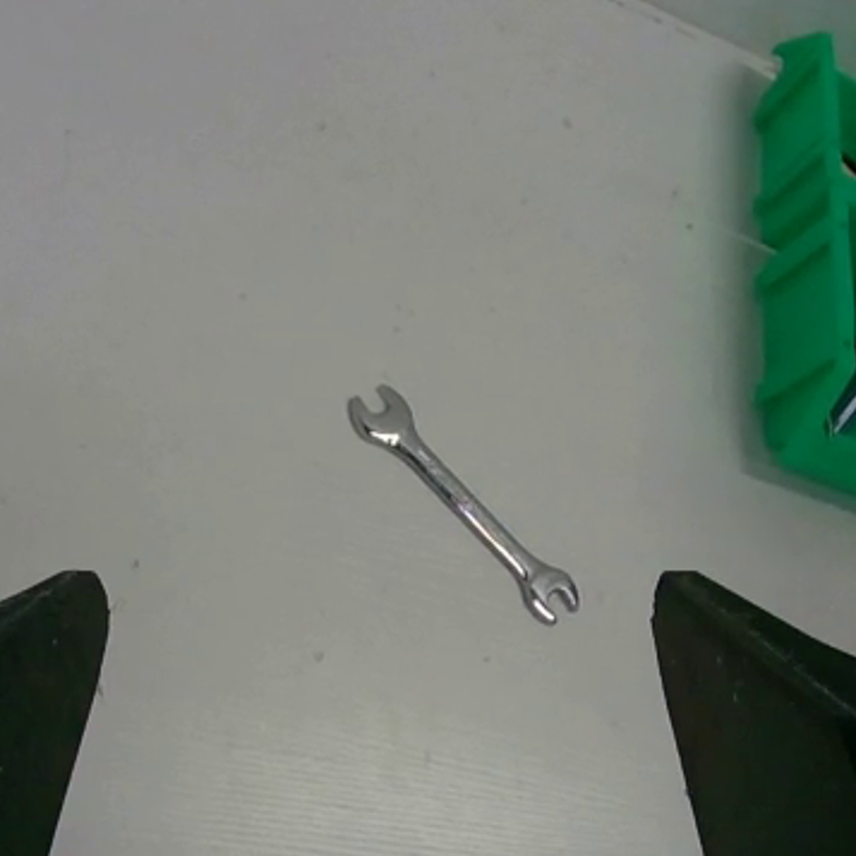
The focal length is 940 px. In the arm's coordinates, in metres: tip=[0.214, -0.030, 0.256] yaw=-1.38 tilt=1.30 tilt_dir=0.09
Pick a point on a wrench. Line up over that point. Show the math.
Wrench: at (389, 428)
Going straight down, the gripper lands at: (167, 765)
Offset right in the image ~ 0.094 m
Offset up in the image ~ 0.170 m
Image right, in the arm's axes = (cos(yaw), sin(yaw)) = (cos(-1.38), sin(-1.38)) = (0.190, -0.982)
Image up, in the arm's axes = (-sin(yaw), cos(yaw)) = (0.982, 0.190)
Move = offset right * image right + offset up * image up = 0.094 * (0.190, -0.982) + 0.170 * (0.982, 0.190) = (0.185, -0.060) m
Goal = tip + move = (0.214, -0.030) + (0.185, -0.060) = (0.399, -0.090) m
Distance to move = sqrt(0.185**2 + (-0.060)**2) = 0.194 m
Lined up already (within 0.02 m)? 0.194 >= 0.02, so no
